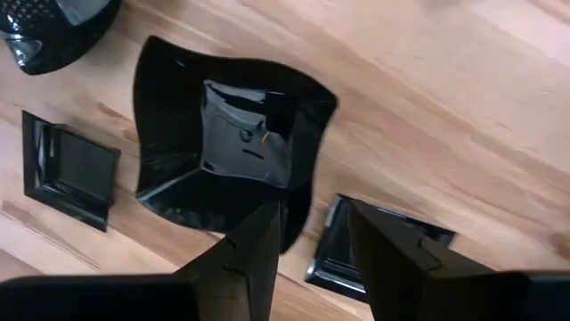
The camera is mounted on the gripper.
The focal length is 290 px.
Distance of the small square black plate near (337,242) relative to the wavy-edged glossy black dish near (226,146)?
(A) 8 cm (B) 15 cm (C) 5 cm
(A)

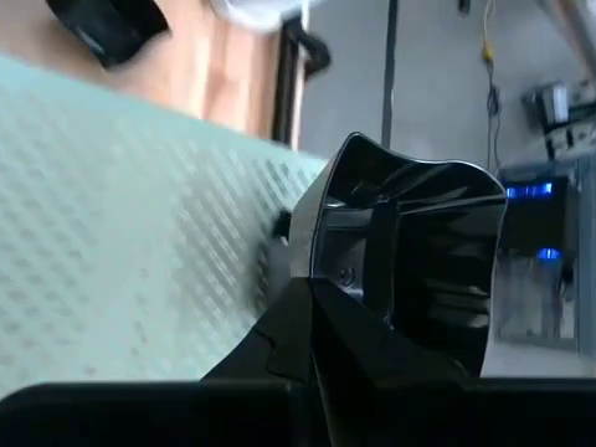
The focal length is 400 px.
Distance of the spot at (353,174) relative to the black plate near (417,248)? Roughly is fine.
4 cm

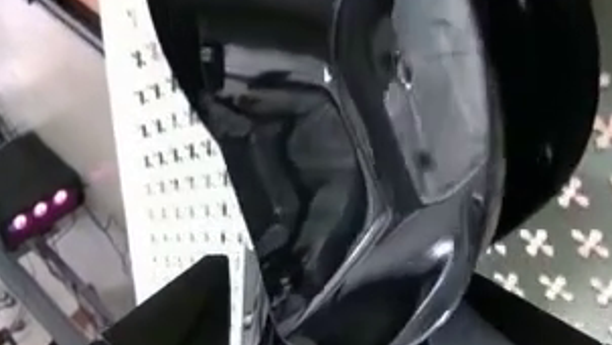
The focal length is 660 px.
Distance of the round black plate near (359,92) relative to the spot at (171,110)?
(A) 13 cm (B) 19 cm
(A)

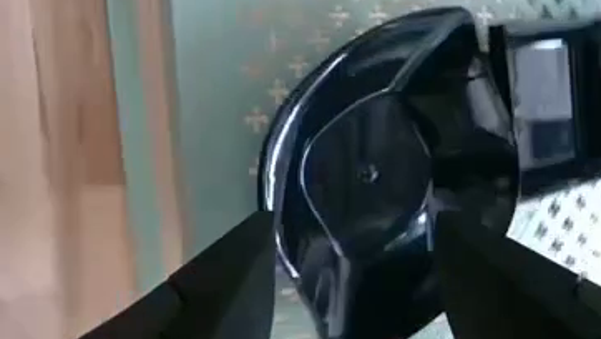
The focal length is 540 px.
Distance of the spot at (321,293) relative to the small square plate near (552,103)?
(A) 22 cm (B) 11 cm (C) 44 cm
(B)

